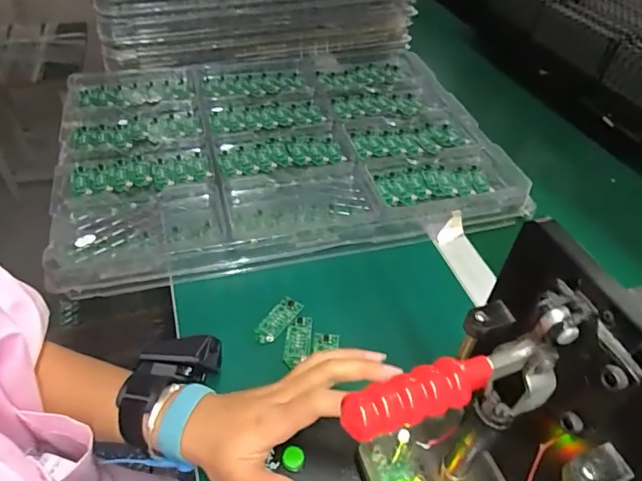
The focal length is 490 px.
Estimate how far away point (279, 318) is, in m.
0.48
